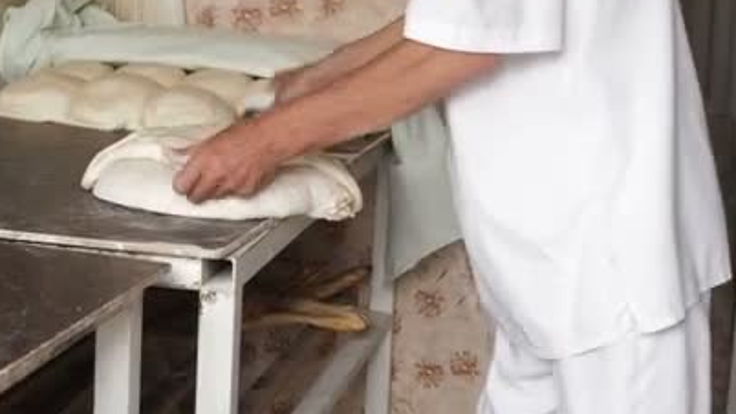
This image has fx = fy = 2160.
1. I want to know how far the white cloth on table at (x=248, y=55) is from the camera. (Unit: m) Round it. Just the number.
3.78
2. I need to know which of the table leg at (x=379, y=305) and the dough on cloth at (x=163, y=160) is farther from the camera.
table leg
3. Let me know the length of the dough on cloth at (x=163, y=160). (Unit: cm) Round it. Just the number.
39
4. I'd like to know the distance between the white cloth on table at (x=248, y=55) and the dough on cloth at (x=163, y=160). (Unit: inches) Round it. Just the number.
29
